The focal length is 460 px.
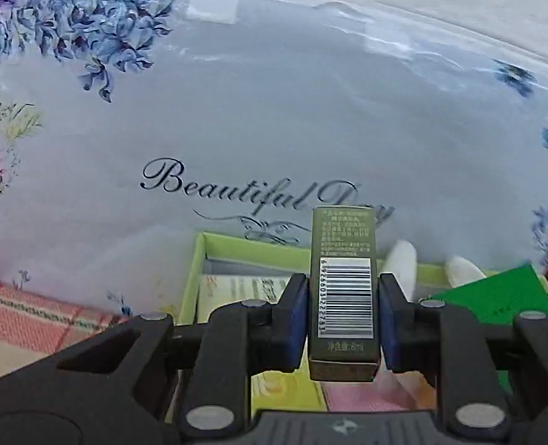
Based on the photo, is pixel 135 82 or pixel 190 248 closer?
pixel 135 82

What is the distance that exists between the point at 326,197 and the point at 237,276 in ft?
0.264

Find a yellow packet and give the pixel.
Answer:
(243, 289)

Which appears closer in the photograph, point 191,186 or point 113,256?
point 191,186

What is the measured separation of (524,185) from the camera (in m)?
0.296

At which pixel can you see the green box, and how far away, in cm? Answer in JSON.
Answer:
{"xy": [499, 295], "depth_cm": 19.0}

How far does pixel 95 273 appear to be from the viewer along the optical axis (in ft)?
1.131

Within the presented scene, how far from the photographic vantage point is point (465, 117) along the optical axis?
0.271 m

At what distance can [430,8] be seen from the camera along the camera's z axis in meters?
0.258

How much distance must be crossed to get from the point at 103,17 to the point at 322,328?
223 millimetres

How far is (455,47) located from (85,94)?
241 mm

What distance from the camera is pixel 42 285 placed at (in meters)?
0.355

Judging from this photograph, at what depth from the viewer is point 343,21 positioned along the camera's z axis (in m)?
0.250

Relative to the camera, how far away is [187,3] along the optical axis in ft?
0.792

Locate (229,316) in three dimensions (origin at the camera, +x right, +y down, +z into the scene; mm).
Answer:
(-10, 21, 101)

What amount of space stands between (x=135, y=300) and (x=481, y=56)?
1.027 feet

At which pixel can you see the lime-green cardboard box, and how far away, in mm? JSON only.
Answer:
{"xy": [200, 274], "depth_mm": 298}

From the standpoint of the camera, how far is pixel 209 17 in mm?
244

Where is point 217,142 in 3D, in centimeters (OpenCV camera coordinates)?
(-3.6, -4.9, 28.3)

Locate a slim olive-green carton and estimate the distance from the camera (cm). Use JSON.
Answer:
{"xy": [343, 292], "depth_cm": 13.2}

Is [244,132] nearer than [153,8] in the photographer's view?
No
